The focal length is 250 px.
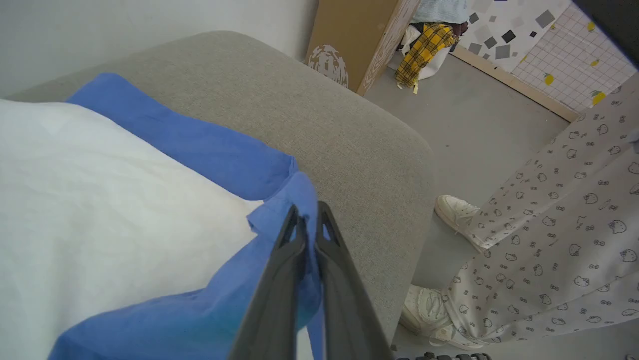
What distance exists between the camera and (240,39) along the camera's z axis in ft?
1.624

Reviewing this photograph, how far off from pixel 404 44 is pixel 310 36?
0.511 m

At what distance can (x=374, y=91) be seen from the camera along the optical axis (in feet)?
3.868

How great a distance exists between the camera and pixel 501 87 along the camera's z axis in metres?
1.623

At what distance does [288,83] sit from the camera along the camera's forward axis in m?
0.413

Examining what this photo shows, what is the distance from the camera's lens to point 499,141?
3.962 ft

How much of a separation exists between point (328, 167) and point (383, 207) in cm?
8.5

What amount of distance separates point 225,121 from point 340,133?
0.159 m

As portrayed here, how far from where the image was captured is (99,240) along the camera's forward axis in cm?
18.1

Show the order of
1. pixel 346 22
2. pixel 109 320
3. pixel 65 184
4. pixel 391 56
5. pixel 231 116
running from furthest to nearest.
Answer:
pixel 391 56 → pixel 346 22 → pixel 231 116 → pixel 65 184 → pixel 109 320

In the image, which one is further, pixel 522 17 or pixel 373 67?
pixel 522 17

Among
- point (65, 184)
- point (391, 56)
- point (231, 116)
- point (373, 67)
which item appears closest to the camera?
point (65, 184)

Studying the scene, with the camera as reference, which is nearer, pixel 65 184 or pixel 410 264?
pixel 65 184

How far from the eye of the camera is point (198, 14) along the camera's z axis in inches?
21.05

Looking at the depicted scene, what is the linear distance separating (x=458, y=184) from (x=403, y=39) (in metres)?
0.754

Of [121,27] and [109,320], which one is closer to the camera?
[109,320]

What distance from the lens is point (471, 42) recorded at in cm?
166.2

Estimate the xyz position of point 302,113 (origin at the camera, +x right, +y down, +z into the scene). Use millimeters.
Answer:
(-21, -87, 367)

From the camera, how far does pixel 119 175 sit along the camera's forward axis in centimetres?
21.5

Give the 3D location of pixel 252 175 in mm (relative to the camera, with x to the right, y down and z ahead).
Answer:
(-67, 3, 257)

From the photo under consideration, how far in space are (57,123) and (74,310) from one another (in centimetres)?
17.2

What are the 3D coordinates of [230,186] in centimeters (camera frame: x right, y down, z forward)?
(-8.5, 1.3, 24.3)

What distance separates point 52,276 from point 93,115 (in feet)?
0.494
